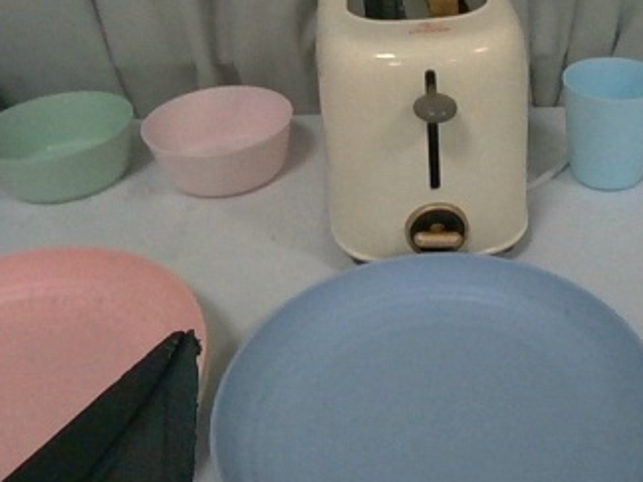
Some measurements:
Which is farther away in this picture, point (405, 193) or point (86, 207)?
Point (86, 207).
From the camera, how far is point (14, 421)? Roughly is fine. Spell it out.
Forty-five centimetres.
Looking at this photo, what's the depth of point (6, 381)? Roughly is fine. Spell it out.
Forty-eight centimetres.
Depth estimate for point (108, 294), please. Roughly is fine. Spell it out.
Fifty-two centimetres.
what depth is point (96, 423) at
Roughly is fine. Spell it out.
Eight centimetres.
